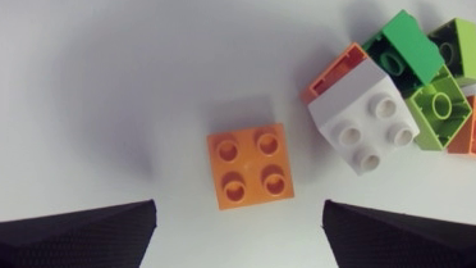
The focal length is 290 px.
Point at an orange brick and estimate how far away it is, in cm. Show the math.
Location: (248, 167)
Edge pixels: (211, 172), (288, 160)
Span in the image = √((288 − 211)² + (172 − 160)²) = 78 px
Actual span ≈ 3.2 cm
Depth = focal length × actual span / span in the image = 290 × 3.2 / 78 = 11.9 cm
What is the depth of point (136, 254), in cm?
9.0
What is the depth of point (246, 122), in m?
0.136
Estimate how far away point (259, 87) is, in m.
0.137
